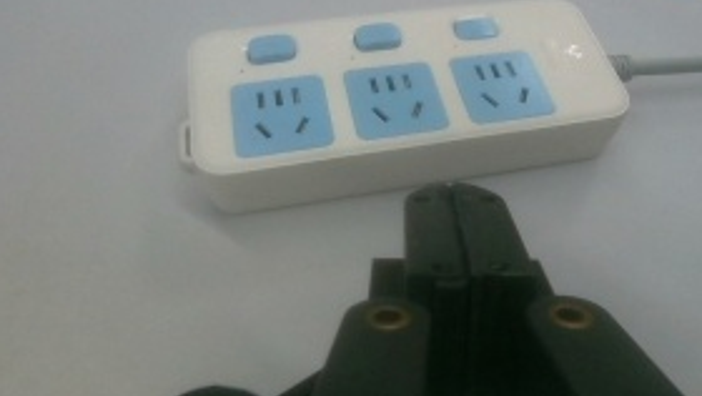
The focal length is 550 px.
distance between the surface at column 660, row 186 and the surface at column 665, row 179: 0.5 cm
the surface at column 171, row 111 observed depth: 24.0 cm
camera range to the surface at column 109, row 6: 27.4 cm
